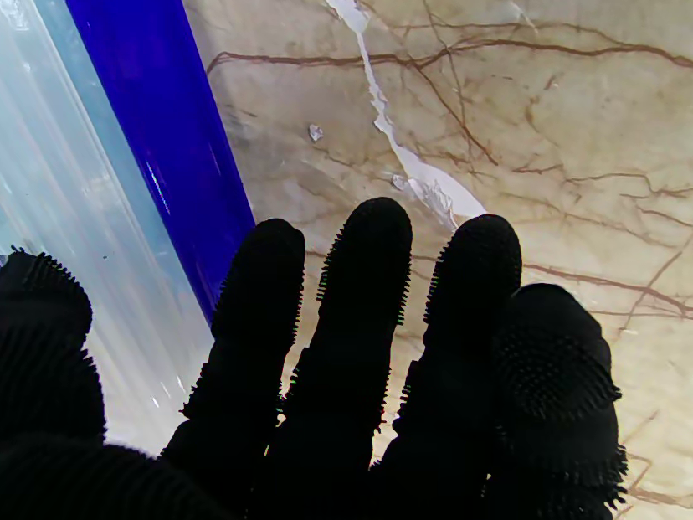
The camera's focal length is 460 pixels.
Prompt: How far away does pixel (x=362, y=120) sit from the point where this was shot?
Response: around 13.8 cm

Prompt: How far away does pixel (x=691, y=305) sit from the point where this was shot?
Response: around 13.6 cm

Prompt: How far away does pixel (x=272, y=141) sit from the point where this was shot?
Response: around 15.1 cm

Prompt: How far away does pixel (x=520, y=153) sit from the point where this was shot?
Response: around 12.9 cm

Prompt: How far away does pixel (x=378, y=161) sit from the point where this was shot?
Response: around 14.3 cm

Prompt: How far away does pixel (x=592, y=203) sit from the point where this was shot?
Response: around 13.0 cm

